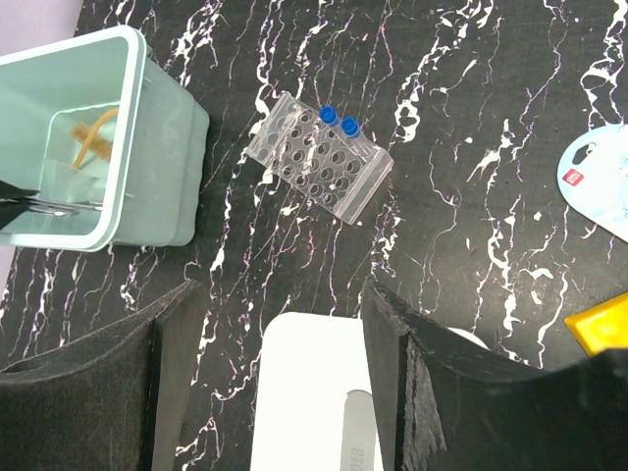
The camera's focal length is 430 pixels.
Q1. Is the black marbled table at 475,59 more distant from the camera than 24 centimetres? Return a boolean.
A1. True

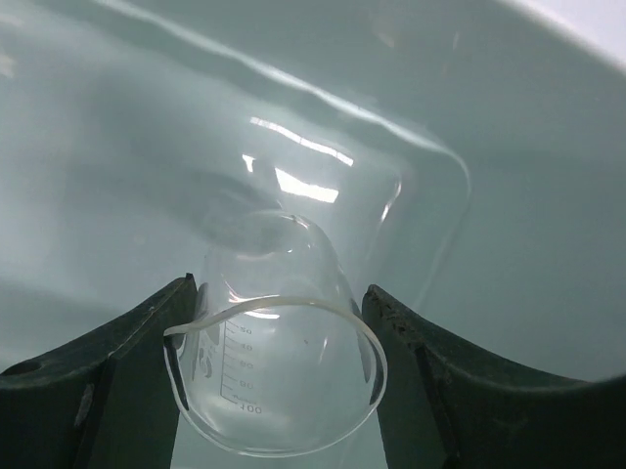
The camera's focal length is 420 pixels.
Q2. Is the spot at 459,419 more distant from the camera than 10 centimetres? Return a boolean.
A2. False

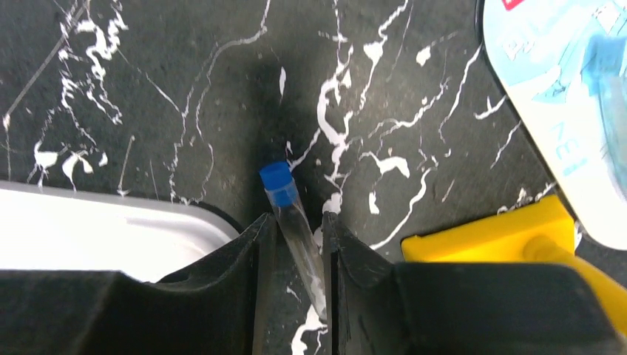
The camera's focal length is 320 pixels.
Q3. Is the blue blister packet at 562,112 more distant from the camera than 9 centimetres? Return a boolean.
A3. True

